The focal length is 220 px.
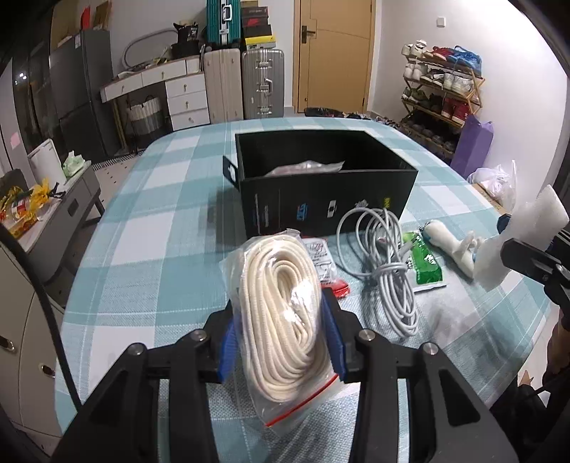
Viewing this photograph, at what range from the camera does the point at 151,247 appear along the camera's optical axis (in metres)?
0.21

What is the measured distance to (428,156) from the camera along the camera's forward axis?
16.63 inches

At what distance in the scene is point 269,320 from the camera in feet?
0.31

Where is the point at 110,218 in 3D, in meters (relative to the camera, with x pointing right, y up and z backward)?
(-0.249, 0.027, -0.241)

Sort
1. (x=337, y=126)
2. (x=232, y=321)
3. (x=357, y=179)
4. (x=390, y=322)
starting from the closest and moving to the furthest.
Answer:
(x=232, y=321), (x=390, y=322), (x=357, y=179), (x=337, y=126)

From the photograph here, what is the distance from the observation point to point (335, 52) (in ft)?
5.54

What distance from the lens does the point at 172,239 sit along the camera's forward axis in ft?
0.71

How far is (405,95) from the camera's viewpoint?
130.2 cm

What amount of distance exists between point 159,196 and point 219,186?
0.301ft

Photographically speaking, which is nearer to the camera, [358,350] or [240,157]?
[358,350]

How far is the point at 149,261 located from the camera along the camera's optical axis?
192 mm

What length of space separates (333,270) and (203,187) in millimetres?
215

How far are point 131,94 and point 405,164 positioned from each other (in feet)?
8.19

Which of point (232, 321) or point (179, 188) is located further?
point (179, 188)

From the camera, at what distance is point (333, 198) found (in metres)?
0.19

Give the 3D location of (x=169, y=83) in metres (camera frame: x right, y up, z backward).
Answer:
(-0.944, 1.269, -1.289)

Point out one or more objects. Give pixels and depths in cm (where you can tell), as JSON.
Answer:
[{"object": "green packet", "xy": [426, 264], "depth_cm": 18.2}, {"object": "grey cable coil", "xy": [385, 264]}, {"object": "red-edged packet", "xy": [324, 264], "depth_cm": 16.9}, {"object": "small white plush toy", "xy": [451, 246], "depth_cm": 19.2}, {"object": "open black box", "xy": [328, 199], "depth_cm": 19.0}]

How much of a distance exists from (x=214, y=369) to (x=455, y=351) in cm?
19.2
